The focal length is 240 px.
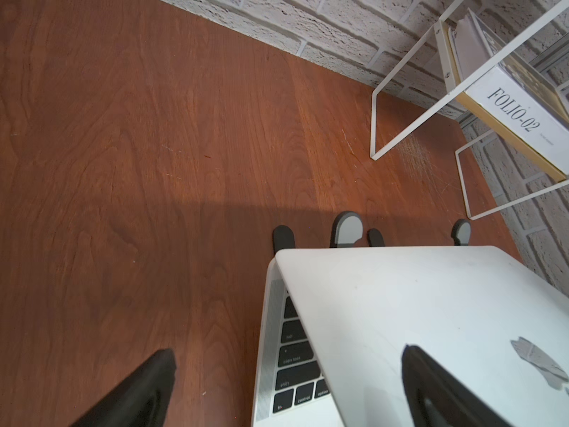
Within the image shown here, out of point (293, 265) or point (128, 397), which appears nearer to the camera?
point (128, 397)

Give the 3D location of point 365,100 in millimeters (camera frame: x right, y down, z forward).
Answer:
(184, -238, 543)

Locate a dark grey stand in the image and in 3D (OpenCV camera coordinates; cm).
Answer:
[346, 230], at (5.2, 1.4, 19.7)

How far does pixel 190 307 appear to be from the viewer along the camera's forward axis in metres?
0.242

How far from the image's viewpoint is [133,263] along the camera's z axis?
9.37 inches

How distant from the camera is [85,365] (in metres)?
0.195

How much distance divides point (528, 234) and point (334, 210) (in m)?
0.611

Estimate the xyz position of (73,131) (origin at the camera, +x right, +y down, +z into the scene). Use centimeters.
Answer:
(-22.6, -8.2, 26.4)

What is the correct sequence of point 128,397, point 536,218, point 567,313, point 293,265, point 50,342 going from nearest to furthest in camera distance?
point 128,397
point 293,265
point 50,342
point 567,313
point 536,218

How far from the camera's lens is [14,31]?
0.280 m

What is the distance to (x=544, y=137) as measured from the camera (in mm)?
364

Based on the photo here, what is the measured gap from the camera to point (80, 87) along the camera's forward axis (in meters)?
0.287

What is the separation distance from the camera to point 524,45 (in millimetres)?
557

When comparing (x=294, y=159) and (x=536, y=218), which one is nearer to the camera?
(x=294, y=159)

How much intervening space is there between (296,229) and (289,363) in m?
0.175

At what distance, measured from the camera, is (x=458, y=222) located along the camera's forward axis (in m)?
0.280

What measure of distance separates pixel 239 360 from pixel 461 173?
675 millimetres

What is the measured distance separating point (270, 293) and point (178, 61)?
35.9 centimetres
